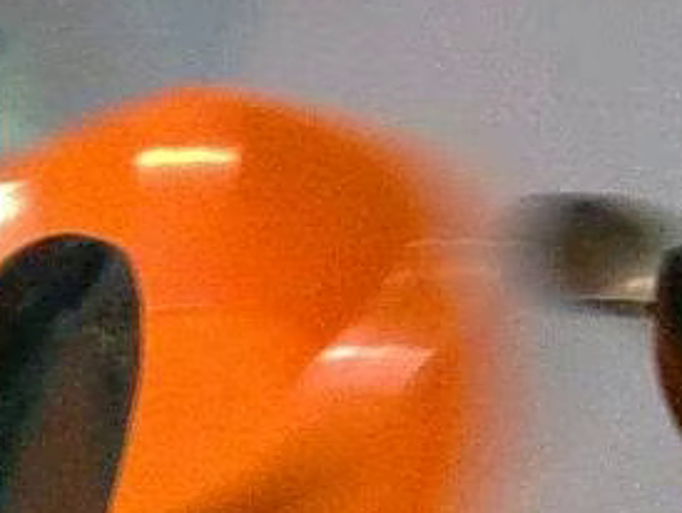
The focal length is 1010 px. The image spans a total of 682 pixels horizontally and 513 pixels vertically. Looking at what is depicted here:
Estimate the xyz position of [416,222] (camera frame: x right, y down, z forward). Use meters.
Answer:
(0.020, -0.009, 0.266)

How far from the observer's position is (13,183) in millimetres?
304

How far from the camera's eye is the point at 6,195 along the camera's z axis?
0.303 metres

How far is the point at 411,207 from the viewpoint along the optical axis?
0.269 metres

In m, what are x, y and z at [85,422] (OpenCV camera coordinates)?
(-0.021, 0.013, 0.082)

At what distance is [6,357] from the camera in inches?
2.91

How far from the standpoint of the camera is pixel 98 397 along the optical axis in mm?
86

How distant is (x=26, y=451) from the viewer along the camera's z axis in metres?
0.067

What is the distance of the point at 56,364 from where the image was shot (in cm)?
7.6

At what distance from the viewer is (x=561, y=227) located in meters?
0.324

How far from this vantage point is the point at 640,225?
31.8 centimetres
